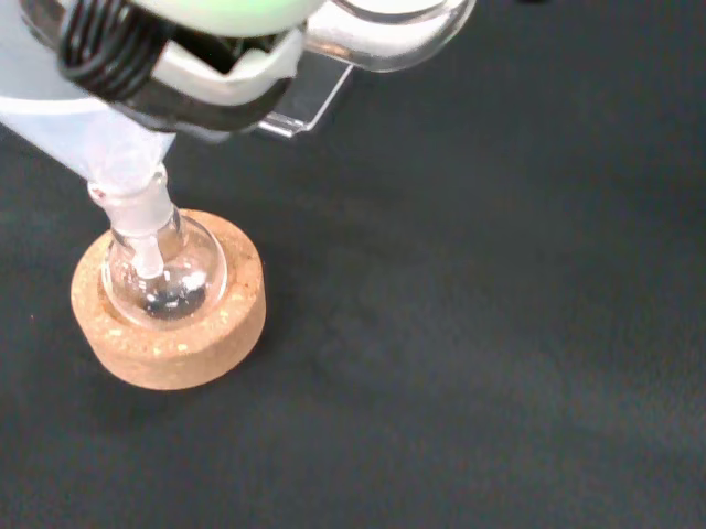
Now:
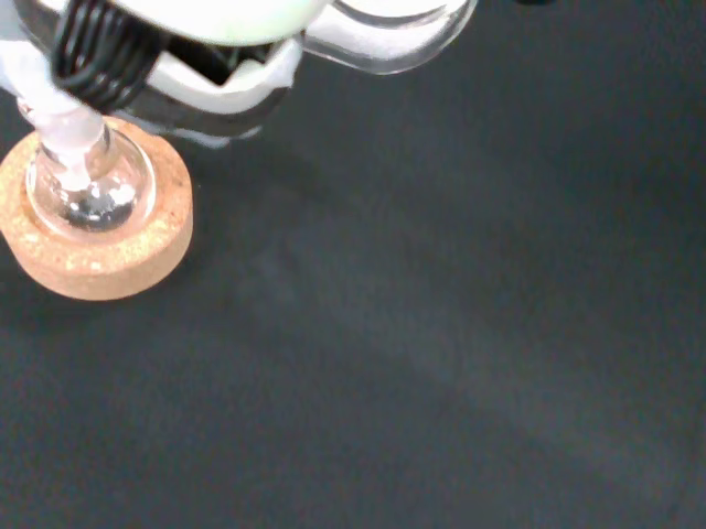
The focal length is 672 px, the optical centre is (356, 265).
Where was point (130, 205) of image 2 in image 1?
[203, 289]
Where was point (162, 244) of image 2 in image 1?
[242, 315]
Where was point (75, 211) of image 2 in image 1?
[152, 301]
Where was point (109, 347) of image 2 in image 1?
[205, 433]
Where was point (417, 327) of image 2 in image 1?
[513, 359]
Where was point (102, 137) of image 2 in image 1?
[171, 219]
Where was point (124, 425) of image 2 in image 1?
[234, 511]
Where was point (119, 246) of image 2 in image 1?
[202, 324]
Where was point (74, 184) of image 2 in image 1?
[149, 270]
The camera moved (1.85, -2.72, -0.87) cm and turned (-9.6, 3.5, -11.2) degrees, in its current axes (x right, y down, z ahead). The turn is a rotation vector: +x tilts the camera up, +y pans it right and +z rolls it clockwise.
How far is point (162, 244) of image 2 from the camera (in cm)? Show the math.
In image 1: (242, 315)
Lens distortion: small
Without the rotation = (242, 315) rotated by (9.6, -3.5, 11.2) degrees = (202, 175)
Parallax in y = 175 - 244 = -69 px
Pixels from centre = 175 - 265 = -90 px
Depth = (focal length * move down - pixels from centre * move ahead) / parallax = (672 * (-2.72) - (-90) * (-0.87)) / (-69) = (-1827.84 - 78.3) / (-69) = -1906.14 / (-69) = 27.6 cm
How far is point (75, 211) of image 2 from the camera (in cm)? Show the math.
In image 1: (152, 301)
Lens distortion: small
Without the rotation = (152, 301) rotated by (9.6, -3.5, 11.2) degrees = (112, 142)
Parallax in y = 142 - 211 = -69 px
Pixels from centre = 142 - 265 = -123 px
Depth = (focal length * move down - pixels from centre * move ahead) / parallax = (672 * (-2.72) - (-123) * (-0.87)) / (-69) = (-1827.84 - 107.01) / (-69) = -1934.85 / (-69) = 28.0 cm
